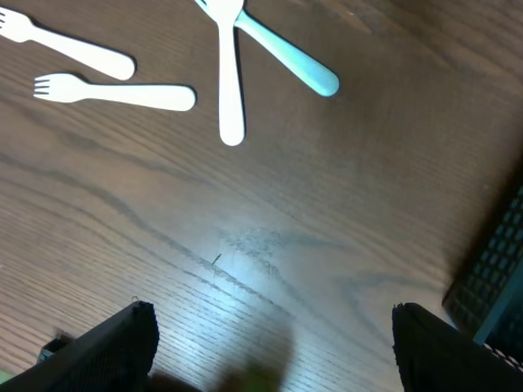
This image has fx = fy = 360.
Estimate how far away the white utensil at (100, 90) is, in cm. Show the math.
Real size ≈ 16.0 cm
Endpoints: (34, 84), (195, 100)
Size in the image = √((195 - 34)² + (100 - 84)²) = 162 px
Depth = focal length × real size / size in the image = 360 × 16.0 / 162 = 35.6 cm
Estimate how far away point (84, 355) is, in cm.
6.6
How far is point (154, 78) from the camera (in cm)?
32.9
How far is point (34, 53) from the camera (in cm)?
33.8
